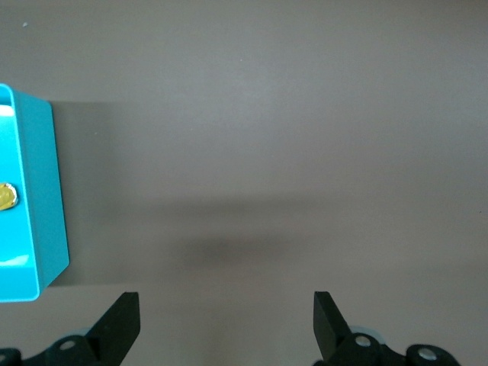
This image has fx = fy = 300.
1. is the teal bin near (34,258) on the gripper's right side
no
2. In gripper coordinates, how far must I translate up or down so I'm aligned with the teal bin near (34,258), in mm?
down 72
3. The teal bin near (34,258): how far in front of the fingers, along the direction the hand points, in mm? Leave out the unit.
273
